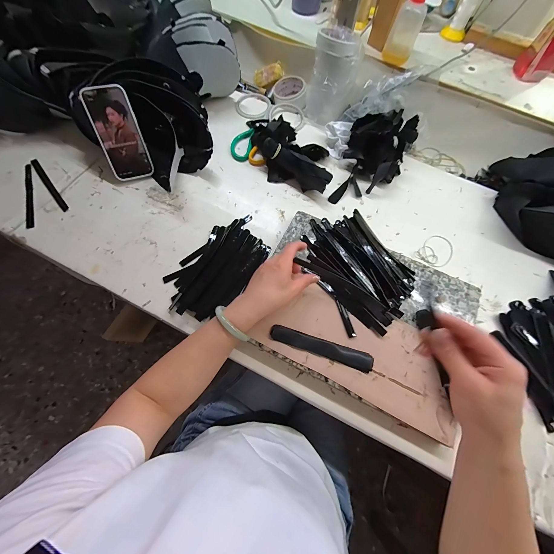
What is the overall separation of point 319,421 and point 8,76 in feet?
3.509

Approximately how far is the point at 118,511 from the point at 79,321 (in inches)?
45.32

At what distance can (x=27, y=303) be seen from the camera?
1110 millimetres

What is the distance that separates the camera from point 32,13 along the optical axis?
0.562 m

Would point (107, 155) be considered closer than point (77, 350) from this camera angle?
Yes

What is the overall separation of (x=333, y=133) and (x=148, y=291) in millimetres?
544

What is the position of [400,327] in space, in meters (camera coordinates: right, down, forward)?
(0.212, 0.087, 0.414)

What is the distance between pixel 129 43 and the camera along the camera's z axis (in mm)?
578

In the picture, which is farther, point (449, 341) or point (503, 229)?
point (503, 229)

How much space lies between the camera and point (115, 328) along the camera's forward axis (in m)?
0.794

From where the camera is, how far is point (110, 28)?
0.549 meters

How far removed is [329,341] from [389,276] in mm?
156

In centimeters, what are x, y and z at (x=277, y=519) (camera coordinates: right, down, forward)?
(0.1, 23.2, 23.1)

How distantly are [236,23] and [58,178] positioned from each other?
0.628 m

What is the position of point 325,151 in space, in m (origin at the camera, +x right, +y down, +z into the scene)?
(0.116, -0.299, 0.575)

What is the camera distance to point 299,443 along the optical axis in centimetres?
41.4

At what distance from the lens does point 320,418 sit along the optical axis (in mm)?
495

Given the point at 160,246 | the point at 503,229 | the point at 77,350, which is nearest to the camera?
the point at 160,246

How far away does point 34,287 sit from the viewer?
3.721ft

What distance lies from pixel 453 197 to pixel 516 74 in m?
0.335

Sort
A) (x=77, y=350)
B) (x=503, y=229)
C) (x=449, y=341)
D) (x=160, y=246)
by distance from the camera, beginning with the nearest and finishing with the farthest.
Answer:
(x=449, y=341) < (x=160, y=246) < (x=503, y=229) < (x=77, y=350)

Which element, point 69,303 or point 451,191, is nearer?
point 451,191

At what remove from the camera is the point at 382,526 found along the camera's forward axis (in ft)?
2.968
